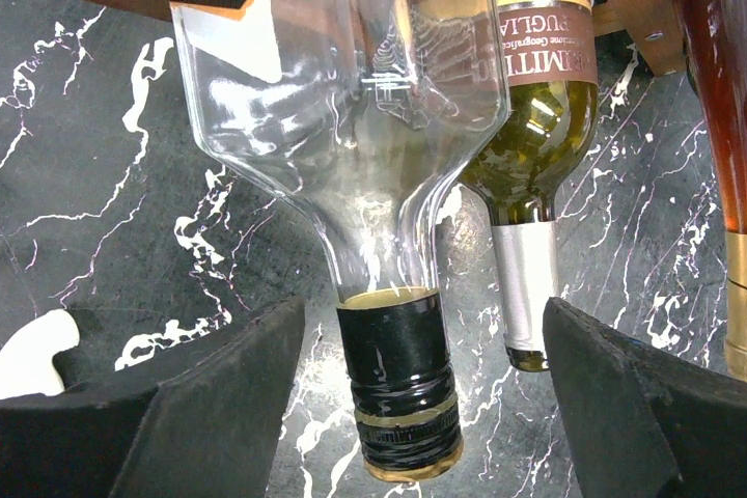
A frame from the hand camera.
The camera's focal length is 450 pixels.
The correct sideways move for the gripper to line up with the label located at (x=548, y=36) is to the right.
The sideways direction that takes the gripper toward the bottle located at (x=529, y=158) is right.
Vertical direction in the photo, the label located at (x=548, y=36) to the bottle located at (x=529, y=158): down.
